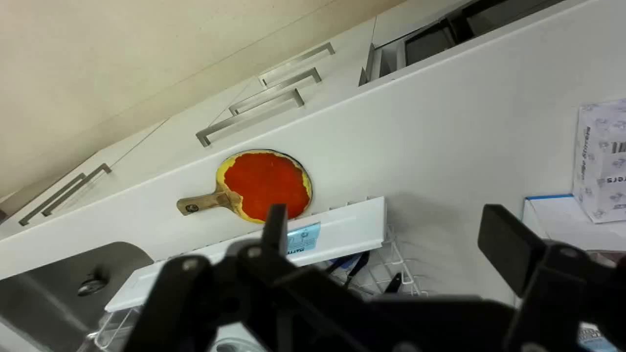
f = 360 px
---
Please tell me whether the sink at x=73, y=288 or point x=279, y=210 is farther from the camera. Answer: sink at x=73, y=288
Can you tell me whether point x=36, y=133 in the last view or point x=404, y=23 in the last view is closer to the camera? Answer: point x=404, y=23 in the last view
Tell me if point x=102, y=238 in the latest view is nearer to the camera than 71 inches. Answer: Yep
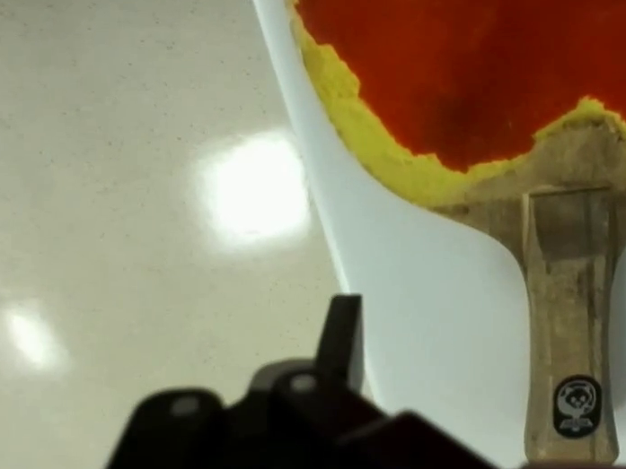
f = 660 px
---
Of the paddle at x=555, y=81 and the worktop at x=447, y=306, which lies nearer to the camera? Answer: paddle
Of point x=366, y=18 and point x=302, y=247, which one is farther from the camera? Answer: point x=302, y=247
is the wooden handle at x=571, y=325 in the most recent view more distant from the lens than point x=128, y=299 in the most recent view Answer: Nope
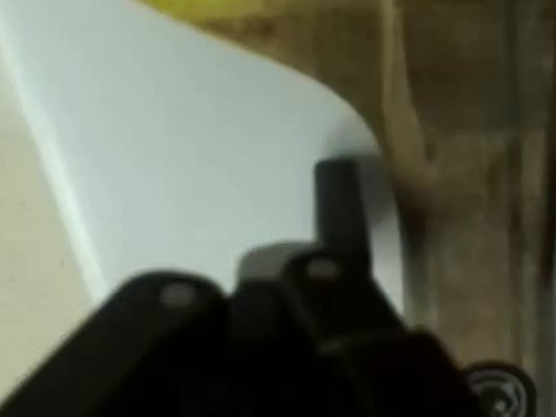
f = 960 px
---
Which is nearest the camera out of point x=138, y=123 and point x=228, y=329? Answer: point x=228, y=329
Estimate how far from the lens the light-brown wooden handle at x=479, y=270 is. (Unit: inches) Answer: 5.9
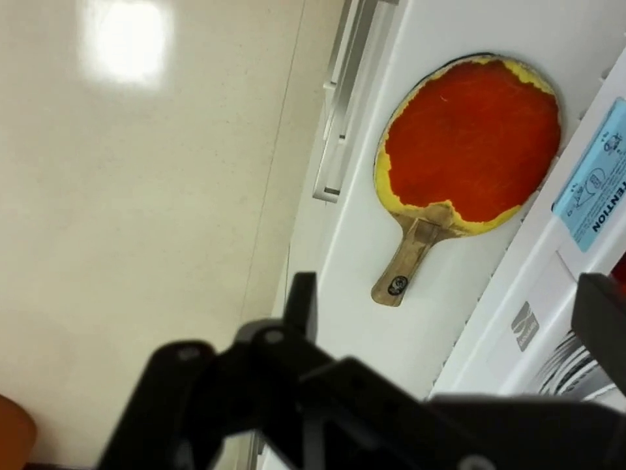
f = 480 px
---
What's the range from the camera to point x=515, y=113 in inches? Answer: 15.2
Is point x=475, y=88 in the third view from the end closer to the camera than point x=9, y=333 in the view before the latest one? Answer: Yep
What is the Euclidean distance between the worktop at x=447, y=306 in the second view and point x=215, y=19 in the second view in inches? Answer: 37.8
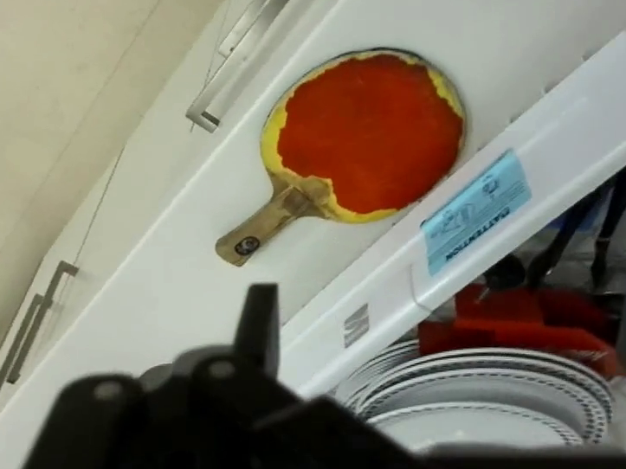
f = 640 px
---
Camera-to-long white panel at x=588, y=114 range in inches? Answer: 17.3
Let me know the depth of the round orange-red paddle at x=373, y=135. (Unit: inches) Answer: 20.3
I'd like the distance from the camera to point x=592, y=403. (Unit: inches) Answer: 23.0
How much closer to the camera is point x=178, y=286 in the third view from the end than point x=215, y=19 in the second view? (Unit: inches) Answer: 37.8
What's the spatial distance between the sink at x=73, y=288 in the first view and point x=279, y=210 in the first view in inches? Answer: 43.6
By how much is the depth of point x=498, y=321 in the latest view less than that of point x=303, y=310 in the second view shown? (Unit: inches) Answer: 27.1
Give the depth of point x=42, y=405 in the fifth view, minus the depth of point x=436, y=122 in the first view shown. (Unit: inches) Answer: 10.7
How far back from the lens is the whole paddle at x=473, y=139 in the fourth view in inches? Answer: 15.4
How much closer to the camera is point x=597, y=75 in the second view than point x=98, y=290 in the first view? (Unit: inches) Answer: 30.1
